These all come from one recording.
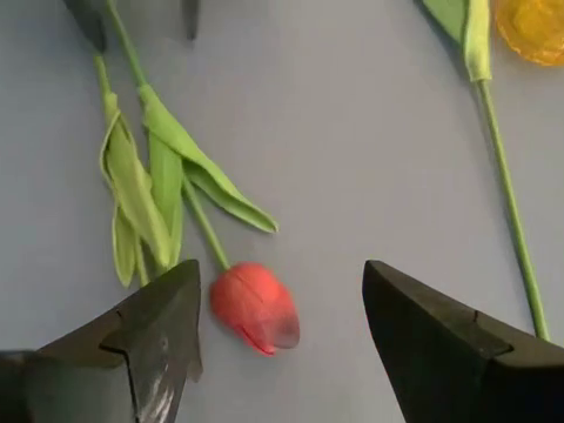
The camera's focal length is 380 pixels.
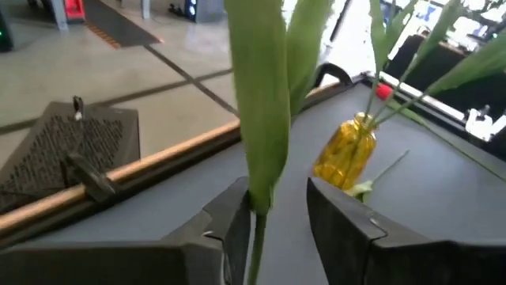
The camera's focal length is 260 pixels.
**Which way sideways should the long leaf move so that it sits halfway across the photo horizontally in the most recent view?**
left

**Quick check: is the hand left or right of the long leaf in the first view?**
right

